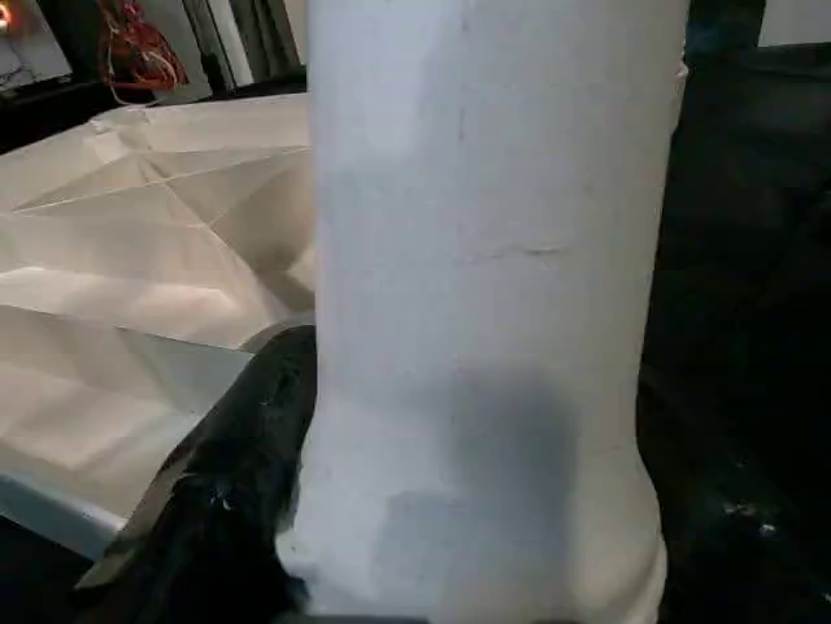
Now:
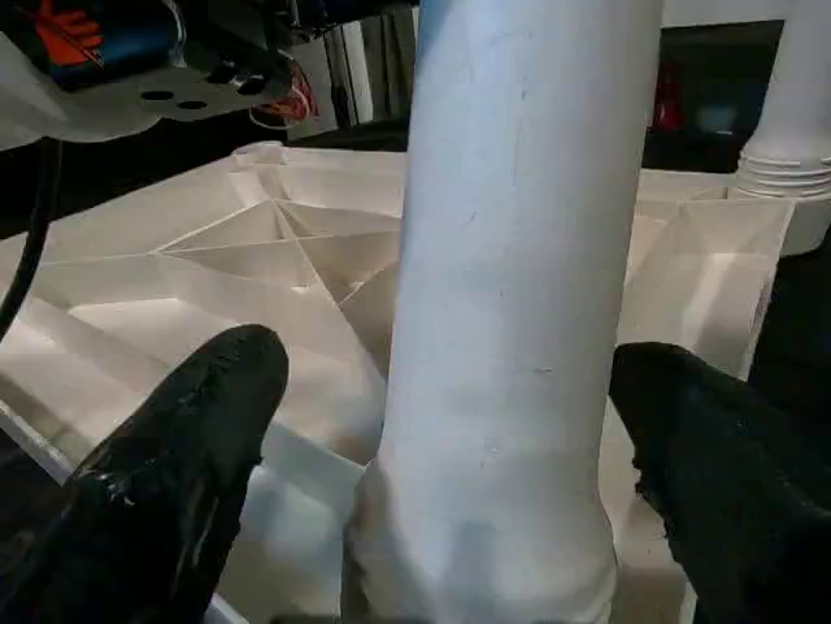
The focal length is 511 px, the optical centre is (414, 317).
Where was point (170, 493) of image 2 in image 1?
on the gripper
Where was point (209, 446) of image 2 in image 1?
on the gripper
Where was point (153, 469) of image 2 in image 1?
on the gripper
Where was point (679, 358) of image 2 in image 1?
on the gripper
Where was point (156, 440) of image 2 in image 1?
on the gripper
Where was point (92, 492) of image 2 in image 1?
on the gripper
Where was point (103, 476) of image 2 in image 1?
on the gripper
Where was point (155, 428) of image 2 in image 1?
on the gripper
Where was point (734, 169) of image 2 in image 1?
hidden
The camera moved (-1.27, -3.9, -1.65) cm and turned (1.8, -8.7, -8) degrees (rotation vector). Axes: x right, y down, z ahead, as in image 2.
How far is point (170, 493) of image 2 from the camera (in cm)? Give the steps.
In image 1: it moves with the camera, so can't triangulate
Depth by eye ≈ 6.0 cm
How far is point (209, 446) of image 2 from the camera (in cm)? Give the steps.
In image 1: it moves with the camera, so can't triangulate
Depth by eye ≈ 6.8 cm
